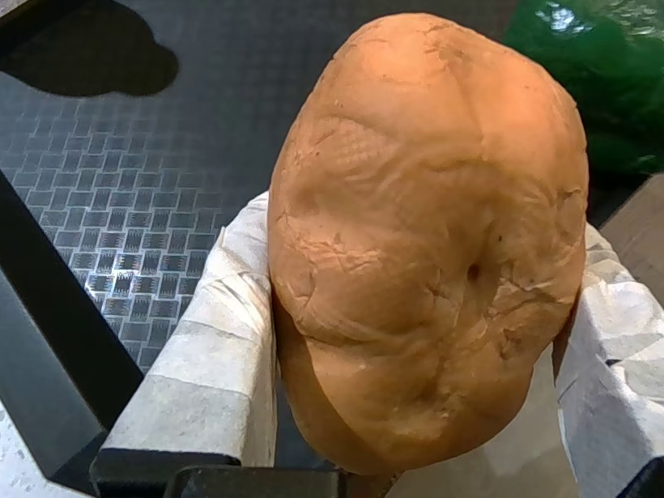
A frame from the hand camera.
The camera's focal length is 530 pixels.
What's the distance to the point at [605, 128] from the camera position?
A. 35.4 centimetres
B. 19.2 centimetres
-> B. 19.2 centimetres
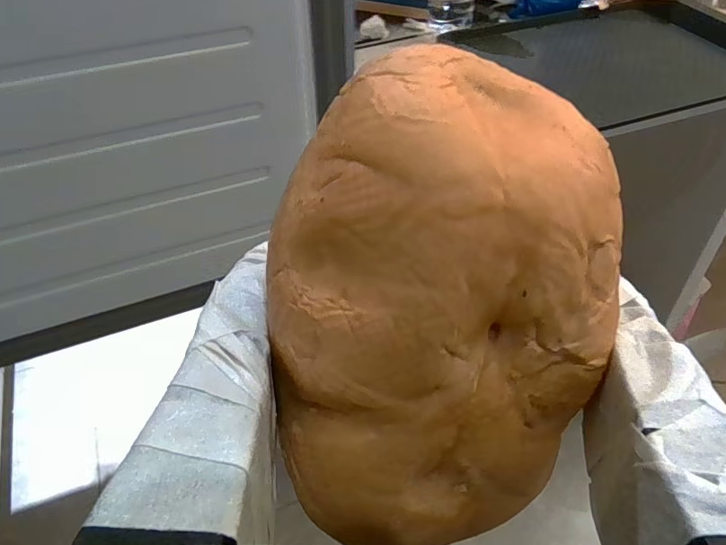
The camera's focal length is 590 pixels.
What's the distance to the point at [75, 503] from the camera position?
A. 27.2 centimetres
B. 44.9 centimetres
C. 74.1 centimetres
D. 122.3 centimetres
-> D. 122.3 centimetres
